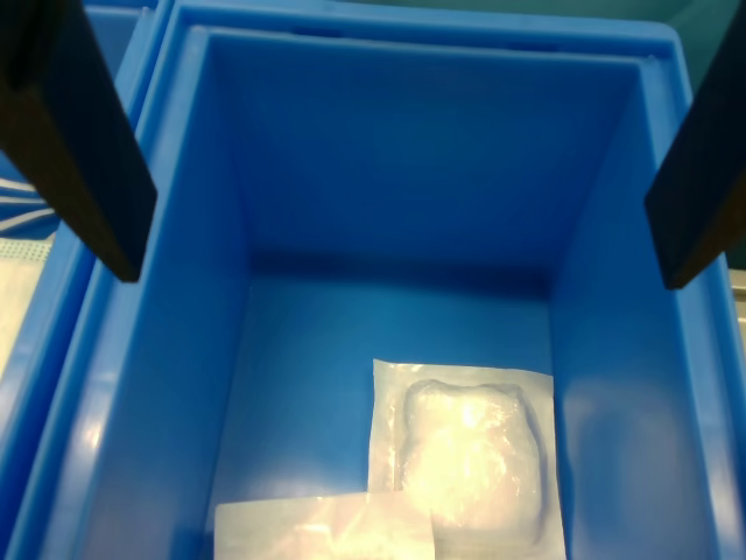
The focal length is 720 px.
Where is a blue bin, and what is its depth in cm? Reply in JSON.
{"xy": [392, 183], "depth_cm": 26.0}
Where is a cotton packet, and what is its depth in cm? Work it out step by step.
Position in the image: (462, 436)
Opposite edges: (370, 458), (555, 466)
Apparent span = sqrt((555 - 370)**2 + (466 - 458)**2) = 185 px
Real span ~ 6.5 cm
Distance from the camera = focal length * real span / apparent span = 720 * 6.5 / 185 = 25.3 cm
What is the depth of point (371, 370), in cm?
28.6
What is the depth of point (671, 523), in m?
0.166
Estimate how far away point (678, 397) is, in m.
0.167
